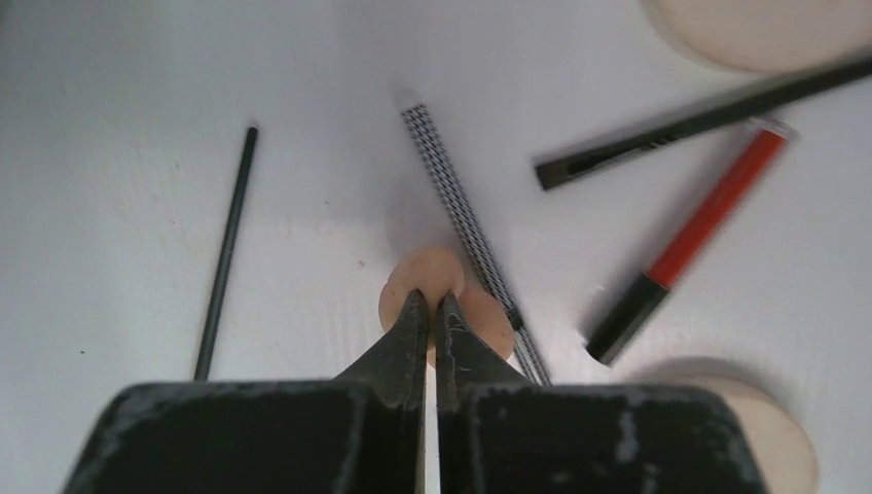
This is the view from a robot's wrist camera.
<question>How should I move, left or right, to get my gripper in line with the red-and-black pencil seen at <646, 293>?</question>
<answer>Going by the photo, right.</answer>
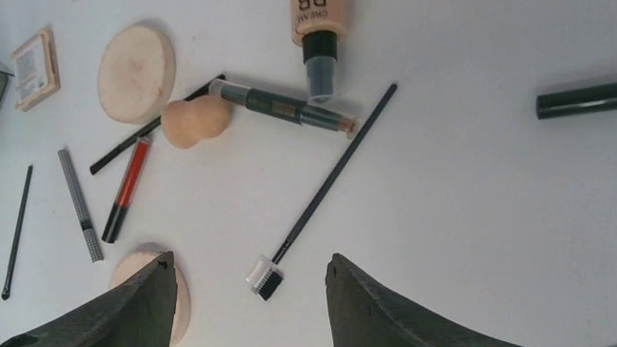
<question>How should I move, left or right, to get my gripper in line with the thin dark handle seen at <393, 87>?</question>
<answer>Going by the photo, right.</answer>
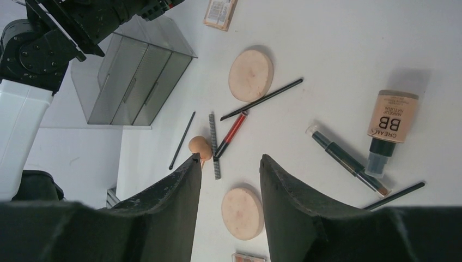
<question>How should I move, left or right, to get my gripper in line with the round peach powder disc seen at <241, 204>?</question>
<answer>Going by the photo, right.</answer>
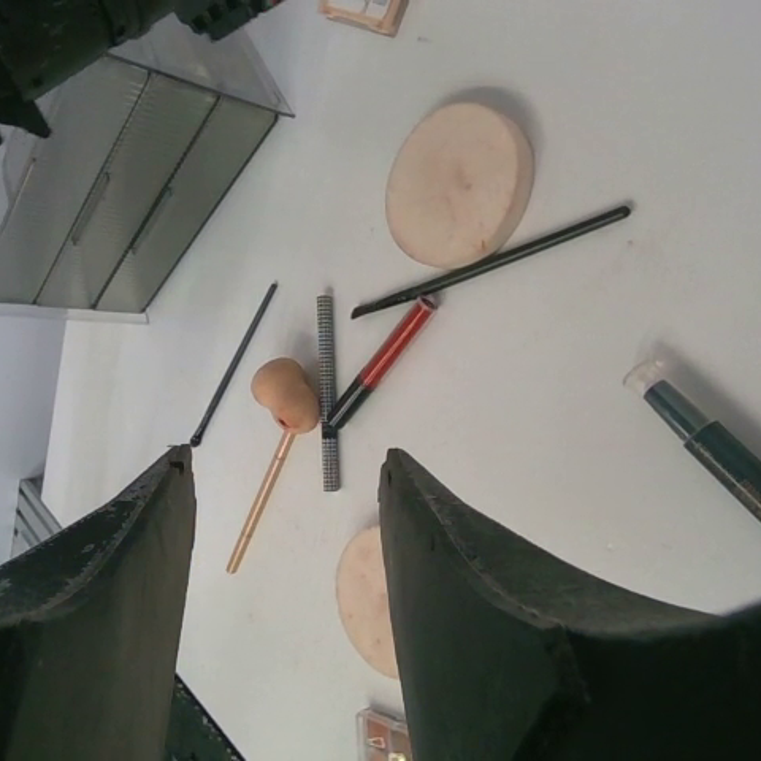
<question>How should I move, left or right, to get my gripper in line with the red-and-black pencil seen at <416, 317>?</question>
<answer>Going by the photo, right.</answer>
